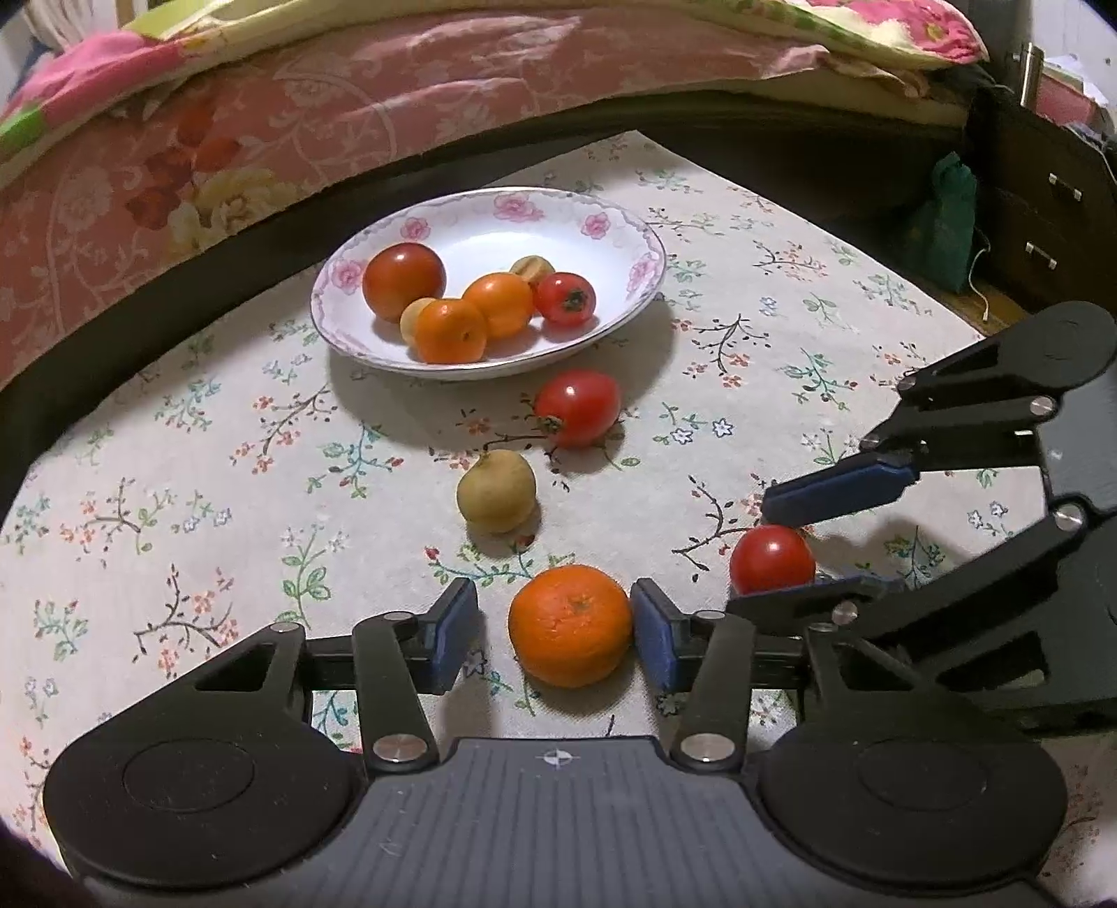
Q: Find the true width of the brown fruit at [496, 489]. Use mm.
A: I'd say 28 millimeters.
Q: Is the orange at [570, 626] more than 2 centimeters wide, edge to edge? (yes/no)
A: Yes
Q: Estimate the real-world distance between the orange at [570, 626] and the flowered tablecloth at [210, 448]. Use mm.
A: Looks like 202 millimeters.
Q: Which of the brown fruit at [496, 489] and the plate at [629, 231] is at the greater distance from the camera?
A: The plate, it's more distant.
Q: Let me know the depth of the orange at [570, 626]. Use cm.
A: Around 13.4 centimeters.
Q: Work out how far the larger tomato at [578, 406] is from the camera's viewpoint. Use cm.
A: The larger tomato at [578, 406] sits about 19.5 centimeters away.
